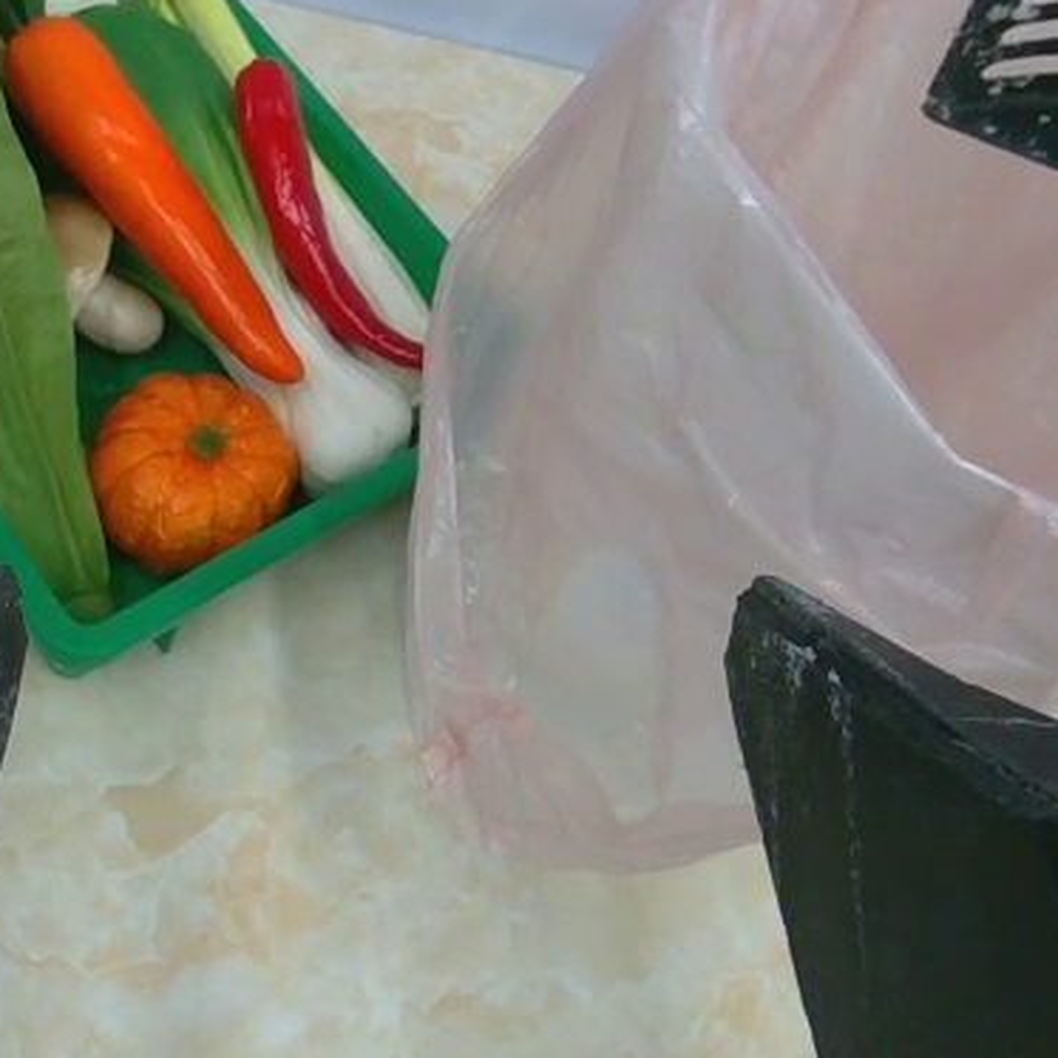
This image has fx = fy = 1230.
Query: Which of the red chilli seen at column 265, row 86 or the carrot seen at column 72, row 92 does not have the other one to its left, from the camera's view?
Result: the carrot
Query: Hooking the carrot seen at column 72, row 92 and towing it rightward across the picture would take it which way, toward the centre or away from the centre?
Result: toward the centre
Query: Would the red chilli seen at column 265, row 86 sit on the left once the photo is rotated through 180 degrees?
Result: no
